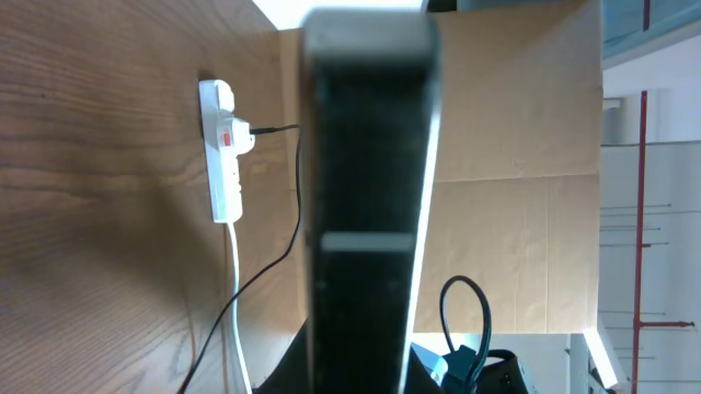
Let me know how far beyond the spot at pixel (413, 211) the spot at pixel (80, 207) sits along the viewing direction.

~25 centimeters.

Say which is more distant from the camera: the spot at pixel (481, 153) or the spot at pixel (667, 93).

The spot at pixel (667, 93).

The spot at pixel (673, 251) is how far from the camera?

~318 centimeters.

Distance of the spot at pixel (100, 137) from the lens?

~32 centimeters.

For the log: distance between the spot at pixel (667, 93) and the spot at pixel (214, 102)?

~388 centimeters.

